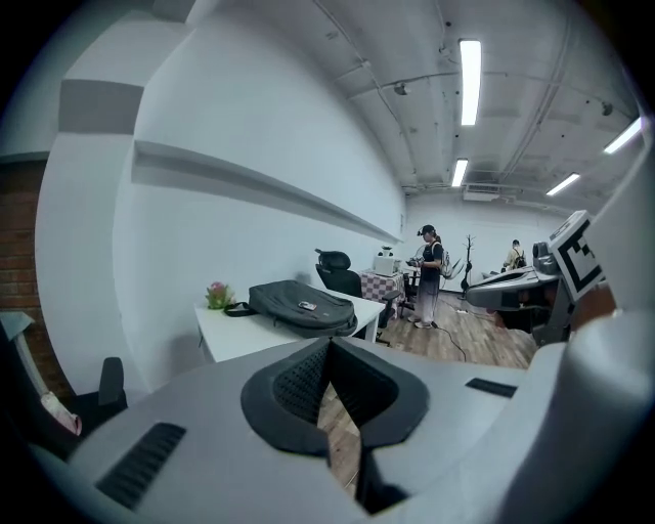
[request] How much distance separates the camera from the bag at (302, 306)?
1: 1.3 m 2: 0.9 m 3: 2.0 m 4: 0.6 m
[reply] 4
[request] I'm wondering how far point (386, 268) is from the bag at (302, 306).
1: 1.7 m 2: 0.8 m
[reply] 1
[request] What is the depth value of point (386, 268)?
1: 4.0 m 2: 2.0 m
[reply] 2
